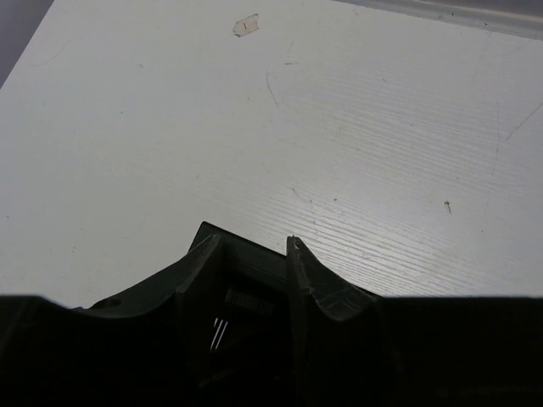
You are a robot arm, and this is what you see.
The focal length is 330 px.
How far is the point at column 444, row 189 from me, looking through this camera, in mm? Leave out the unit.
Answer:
271
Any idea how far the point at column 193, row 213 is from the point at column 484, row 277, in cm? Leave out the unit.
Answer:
24.5
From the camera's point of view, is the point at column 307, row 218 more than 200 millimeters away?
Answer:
yep
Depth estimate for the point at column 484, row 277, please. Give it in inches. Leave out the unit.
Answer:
9.8
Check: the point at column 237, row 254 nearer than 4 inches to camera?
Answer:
nope
